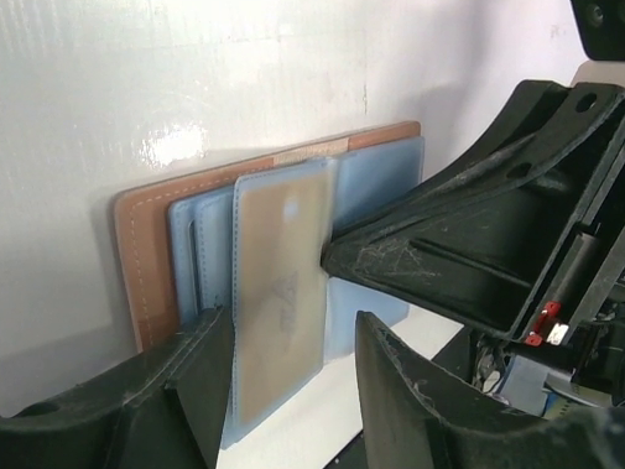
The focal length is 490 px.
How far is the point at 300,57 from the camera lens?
168 mm

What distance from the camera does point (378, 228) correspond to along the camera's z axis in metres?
0.190

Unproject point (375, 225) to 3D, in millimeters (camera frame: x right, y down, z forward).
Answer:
(25, -3, 192)

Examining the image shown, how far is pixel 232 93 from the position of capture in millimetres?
149

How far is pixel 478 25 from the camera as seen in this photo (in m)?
0.262

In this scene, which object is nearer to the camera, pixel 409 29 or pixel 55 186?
pixel 55 186

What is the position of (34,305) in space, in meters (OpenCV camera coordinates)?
(-0.069, 0.017, 0.117)

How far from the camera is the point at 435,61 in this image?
23.7 cm

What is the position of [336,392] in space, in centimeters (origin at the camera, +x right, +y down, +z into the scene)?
(1.2, 8.2, 24.6)

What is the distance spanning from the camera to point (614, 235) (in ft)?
0.592

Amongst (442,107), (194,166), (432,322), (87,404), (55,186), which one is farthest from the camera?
(432,322)

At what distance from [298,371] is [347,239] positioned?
0.203 feet

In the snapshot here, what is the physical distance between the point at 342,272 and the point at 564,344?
0.311 meters

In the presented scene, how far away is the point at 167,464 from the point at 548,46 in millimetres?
379

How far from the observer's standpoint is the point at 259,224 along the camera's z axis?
0.161 metres

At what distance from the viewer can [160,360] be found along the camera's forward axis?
0.096 meters

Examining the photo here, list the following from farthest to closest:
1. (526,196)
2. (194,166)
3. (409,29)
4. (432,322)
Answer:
1. (432,322)
2. (409,29)
3. (526,196)
4. (194,166)

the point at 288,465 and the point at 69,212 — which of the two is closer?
the point at 69,212

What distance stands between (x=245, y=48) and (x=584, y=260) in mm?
146

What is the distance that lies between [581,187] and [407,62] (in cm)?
9.1

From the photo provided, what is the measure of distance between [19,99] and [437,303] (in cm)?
15.7

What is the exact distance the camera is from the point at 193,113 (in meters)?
0.141
